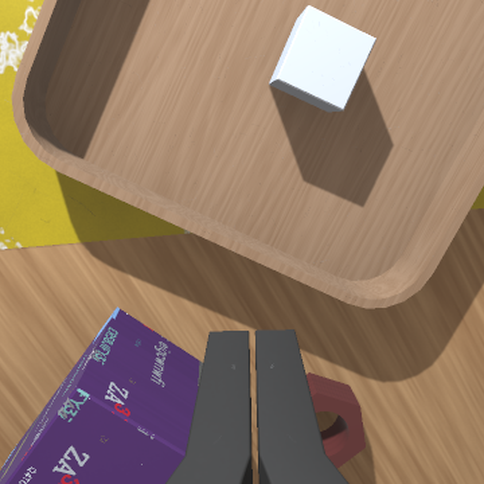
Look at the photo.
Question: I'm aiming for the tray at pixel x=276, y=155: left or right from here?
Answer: Right.

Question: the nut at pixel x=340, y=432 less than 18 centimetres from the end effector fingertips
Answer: Yes.

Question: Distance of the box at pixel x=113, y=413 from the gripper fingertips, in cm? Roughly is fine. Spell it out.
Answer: Seven centimetres.

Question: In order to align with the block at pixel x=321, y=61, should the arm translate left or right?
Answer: Right.

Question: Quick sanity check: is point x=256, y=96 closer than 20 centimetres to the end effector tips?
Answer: Yes.

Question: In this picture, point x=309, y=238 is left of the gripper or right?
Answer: Right.

